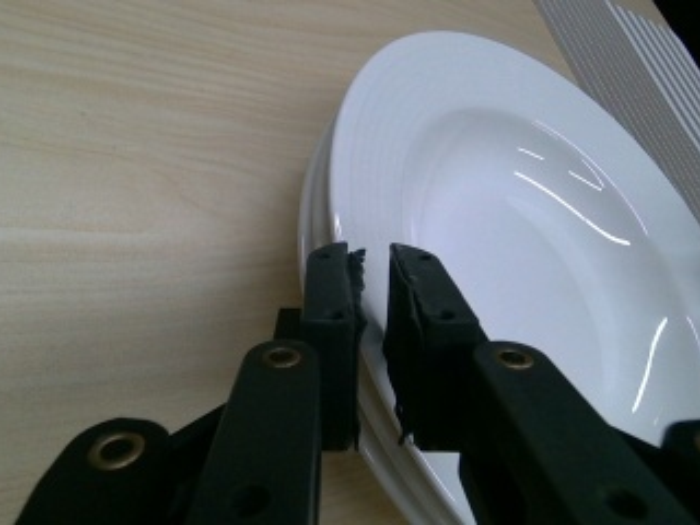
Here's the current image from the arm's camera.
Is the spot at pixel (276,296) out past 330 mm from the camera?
Nope.
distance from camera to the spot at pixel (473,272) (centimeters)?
Approx. 20.1 cm.
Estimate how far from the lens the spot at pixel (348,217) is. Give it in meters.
Approx. 0.130 m.
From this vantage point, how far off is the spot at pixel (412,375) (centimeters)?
Approx. 8.4 cm.
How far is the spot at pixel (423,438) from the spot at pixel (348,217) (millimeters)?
Approx. 65 mm.
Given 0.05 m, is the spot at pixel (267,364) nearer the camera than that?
Nope.
